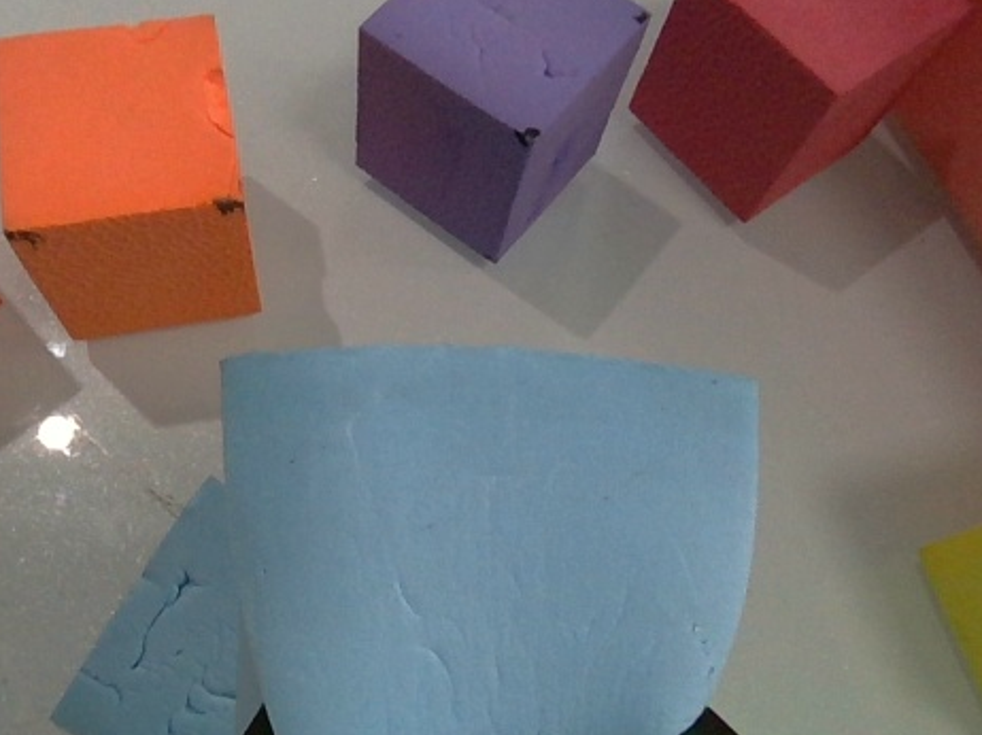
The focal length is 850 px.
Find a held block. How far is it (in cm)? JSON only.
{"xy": [492, 634], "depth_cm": 8.1}
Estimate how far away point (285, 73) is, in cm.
29.8
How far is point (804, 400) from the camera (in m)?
0.27
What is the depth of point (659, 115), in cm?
28.8
